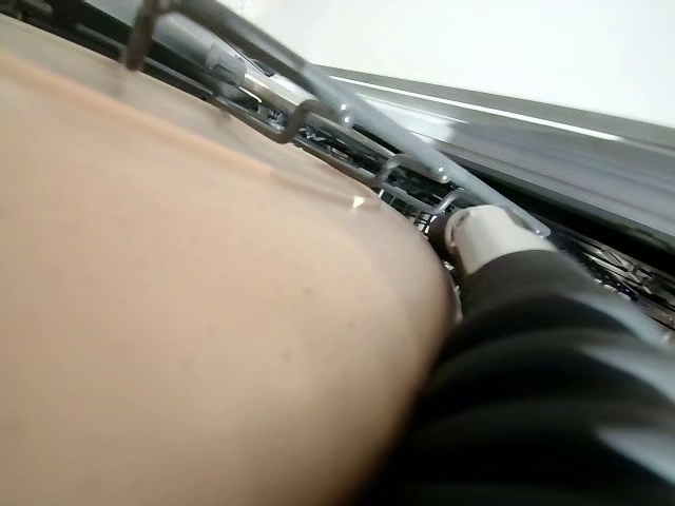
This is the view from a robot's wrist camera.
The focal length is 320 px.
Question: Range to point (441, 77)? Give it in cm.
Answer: 21.9 centimetres

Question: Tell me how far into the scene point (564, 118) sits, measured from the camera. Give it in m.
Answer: 0.161 metres

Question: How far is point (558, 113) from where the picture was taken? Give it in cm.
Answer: 16.3 centimetres

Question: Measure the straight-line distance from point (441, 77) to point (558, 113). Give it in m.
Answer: 0.085 metres

